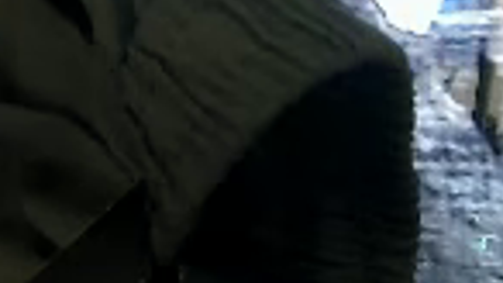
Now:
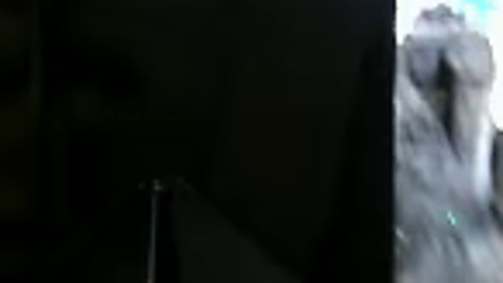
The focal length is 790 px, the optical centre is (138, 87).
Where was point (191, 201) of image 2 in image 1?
on the gripper
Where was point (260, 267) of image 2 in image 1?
on the gripper
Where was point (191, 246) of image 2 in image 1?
on the gripper
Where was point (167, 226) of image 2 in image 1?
on the gripper
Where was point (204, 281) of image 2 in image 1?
on the gripper
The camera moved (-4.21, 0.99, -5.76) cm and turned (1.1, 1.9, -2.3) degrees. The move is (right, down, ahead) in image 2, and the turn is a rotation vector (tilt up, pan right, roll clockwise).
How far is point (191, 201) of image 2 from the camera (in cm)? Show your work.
In image 1: it moves with the camera, so can't triangulate
Estimated depth: about 14.9 cm
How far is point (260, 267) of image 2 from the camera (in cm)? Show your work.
In image 1: it moves with the camera, so can't triangulate
Estimated depth: about 11.9 cm
